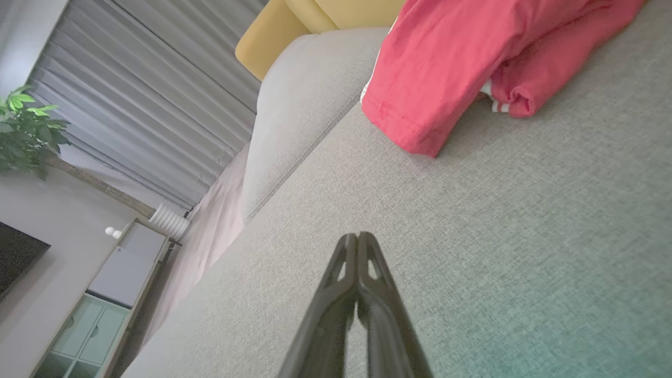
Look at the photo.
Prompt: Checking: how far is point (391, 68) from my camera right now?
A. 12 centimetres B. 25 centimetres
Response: B

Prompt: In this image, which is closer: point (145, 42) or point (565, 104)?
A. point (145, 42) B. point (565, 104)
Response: B

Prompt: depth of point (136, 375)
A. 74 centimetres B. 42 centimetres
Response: B

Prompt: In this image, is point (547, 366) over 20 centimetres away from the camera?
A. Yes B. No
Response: B

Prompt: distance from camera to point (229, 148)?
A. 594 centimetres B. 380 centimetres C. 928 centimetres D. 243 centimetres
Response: B

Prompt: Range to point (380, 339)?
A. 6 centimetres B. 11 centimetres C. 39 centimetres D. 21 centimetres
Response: A

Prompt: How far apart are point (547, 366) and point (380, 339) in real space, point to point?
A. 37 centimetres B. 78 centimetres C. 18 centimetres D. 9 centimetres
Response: D

